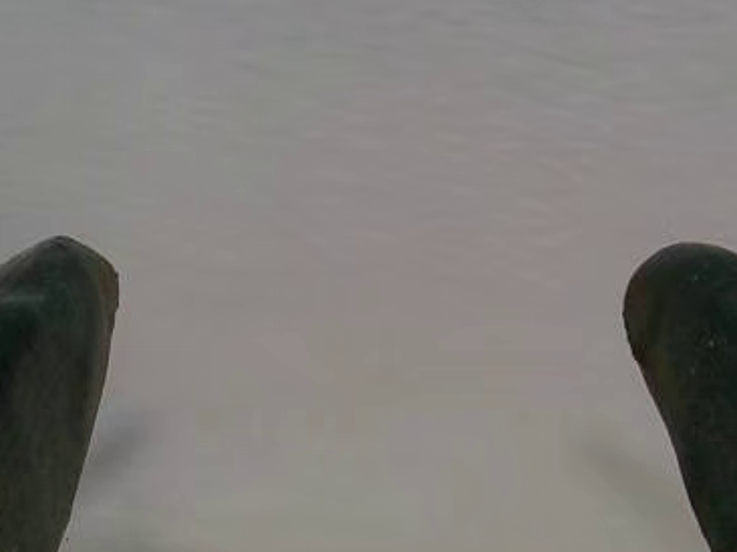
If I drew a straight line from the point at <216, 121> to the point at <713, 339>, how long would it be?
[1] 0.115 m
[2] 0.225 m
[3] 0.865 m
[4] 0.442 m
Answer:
1
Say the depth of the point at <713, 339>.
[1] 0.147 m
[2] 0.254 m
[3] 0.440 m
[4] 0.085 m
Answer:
4
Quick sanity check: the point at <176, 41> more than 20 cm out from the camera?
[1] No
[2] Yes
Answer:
1
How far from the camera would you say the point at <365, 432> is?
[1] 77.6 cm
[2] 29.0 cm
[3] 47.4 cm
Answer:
2
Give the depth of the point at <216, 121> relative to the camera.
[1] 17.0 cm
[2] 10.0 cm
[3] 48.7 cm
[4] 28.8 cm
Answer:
1
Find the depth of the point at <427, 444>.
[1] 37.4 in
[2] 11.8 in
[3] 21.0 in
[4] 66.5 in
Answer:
2
